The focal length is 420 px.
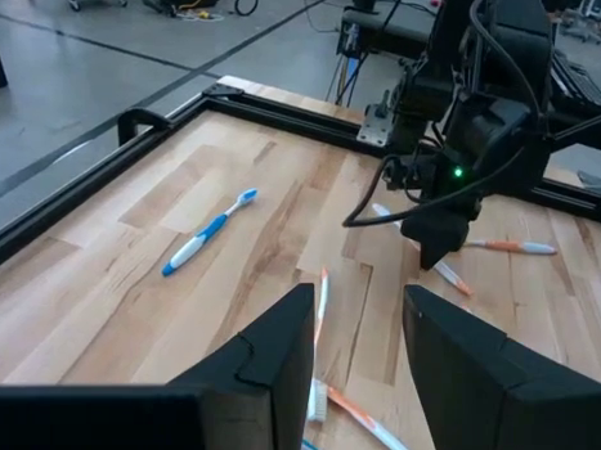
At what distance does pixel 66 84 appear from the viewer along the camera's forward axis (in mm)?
2548

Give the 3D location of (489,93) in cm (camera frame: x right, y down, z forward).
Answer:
(17.7, -12.3, 38.0)

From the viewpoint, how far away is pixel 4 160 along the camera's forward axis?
190.6 centimetres

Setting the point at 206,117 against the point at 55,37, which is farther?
the point at 55,37

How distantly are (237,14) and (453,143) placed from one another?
4449 mm

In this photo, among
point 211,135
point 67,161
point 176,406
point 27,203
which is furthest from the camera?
point 67,161

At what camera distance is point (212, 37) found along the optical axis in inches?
142.59

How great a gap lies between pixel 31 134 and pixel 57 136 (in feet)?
0.369

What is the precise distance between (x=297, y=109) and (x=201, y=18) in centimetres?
374.8

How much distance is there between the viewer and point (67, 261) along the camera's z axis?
440mm

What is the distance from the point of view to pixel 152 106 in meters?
2.516

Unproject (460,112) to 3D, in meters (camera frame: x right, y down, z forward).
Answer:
(0.160, -0.113, 0.408)

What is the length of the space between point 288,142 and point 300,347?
0.661m

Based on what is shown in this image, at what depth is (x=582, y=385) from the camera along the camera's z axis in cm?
5.6

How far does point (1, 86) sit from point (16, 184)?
3.205ft

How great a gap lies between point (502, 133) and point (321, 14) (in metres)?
5.083

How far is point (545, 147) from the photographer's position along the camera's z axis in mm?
345

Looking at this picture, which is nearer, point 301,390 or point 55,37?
point 301,390

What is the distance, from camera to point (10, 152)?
195.6cm

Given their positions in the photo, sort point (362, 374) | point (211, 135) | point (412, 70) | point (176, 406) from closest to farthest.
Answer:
point (176, 406)
point (362, 374)
point (412, 70)
point (211, 135)

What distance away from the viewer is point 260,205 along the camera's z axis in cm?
56.6

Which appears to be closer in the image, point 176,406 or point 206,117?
point 176,406

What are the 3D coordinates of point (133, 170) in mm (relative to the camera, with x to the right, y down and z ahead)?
(-229, -75, 583)
